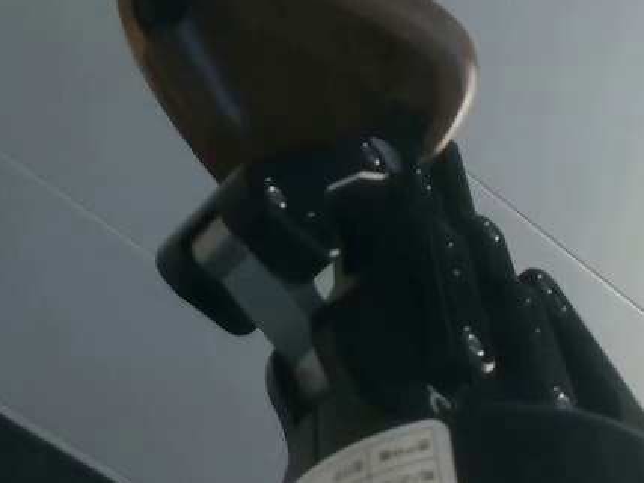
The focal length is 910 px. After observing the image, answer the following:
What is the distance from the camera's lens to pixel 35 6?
1.11 metres

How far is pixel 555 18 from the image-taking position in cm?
113.4

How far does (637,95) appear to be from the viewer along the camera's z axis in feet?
3.83

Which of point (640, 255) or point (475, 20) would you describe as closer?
point (475, 20)

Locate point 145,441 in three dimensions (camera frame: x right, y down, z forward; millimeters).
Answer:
(-279, 316, 1432)

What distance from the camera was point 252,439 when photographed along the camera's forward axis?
4.658ft

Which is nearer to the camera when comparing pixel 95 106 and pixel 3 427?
pixel 95 106

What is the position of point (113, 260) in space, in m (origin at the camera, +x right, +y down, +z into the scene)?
(-0.291, 0.026, 1.274)

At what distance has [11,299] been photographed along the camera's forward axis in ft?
4.32

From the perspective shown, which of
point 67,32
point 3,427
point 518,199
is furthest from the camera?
point 3,427

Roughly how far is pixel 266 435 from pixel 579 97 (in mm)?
675

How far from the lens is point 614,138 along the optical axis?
47.09 inches

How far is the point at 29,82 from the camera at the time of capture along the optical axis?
1154mm

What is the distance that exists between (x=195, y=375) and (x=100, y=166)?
13.89 inches

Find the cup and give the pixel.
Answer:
(291, 47)

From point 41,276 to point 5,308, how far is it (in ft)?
0.28

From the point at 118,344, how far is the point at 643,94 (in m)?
0.80

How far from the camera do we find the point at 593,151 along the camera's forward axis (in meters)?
1.21
